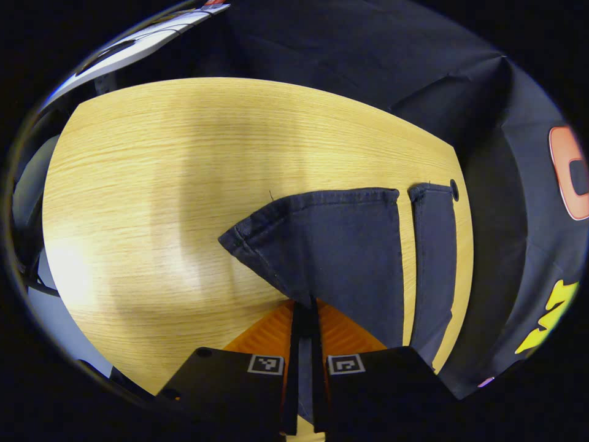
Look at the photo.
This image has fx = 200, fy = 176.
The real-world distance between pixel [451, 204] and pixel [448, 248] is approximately 4.0 inches.
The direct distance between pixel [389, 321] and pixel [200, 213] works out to 8.9 inches.
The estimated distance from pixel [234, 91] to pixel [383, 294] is 10.7 inches.
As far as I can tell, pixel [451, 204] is 11.4 inches from the camera.
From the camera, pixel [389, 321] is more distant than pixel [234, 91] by 1.7 inches.
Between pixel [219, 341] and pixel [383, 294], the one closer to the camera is pixel [219, 341].
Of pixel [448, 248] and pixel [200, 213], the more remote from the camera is pixel [448, 248].
